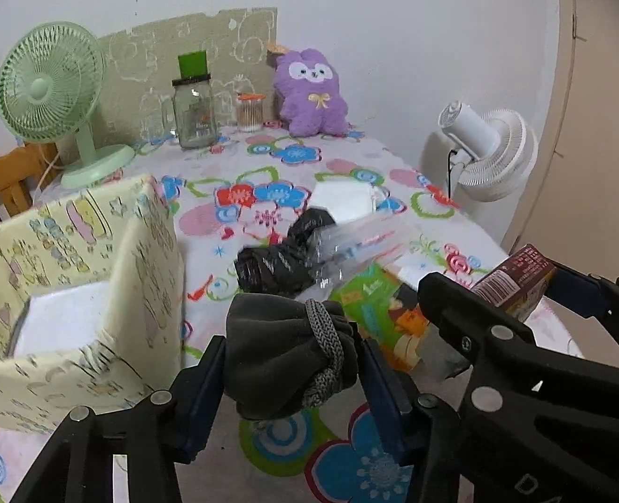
(1) Need to know if the point at (x=164, y=141) is further from the camera than the point at (x=334, y=402).
a: No
b: Yes
Solution: b
(2) Need to know if the point at (x=329, y=360) is further from the camera than the point at (x=437, y=389).
a: Yes
b: No
Solution: b
(3) Need to know if the point at (x=531, y=301) is further from the camera than the point at (x=297, y=262).
a: No
b: Yes
Solution: a
(4) Work out how far the point at (x=199, y=263) is from the camera's viewpoint.
a: 362 mm
b: 254 mm
Solution: b
(5) Estimate, in the real 3D scene, the distance from the point at (x=329, y=360) to the point at (x=297, y=262).
a: 66 mm
b: 124 mm
Solution: b
(6) What's the distance between the point at (x=334, y=402) and the point at (x=531, y=301)?
a: 128 mm
b: 210 mm
c: 345 mm
Solution: a
